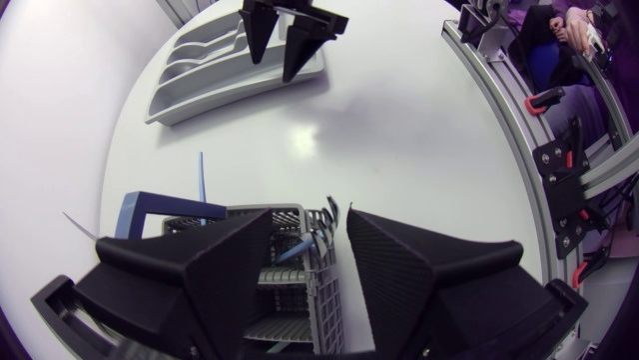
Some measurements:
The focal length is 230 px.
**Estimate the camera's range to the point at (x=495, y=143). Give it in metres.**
0.248

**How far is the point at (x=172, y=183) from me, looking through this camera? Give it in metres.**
0.352

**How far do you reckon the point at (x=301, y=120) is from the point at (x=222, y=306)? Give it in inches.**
11.8

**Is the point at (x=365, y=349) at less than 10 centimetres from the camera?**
no

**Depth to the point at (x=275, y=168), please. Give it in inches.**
12.3

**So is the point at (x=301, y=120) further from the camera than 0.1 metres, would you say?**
yes

